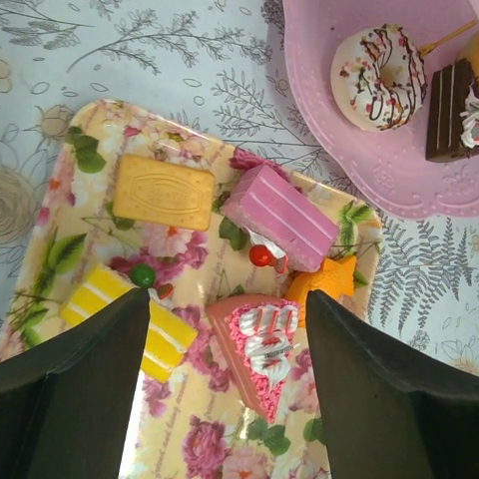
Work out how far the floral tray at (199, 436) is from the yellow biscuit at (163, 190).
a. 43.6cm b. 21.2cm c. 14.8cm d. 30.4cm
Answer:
c
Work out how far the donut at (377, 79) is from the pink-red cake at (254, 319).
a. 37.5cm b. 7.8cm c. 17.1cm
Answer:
c
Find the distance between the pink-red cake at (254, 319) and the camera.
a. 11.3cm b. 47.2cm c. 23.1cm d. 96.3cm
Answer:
c
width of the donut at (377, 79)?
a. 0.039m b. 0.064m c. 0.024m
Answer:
b
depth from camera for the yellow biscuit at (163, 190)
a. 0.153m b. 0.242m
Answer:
b
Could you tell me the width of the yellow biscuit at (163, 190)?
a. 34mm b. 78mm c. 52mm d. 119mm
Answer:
a
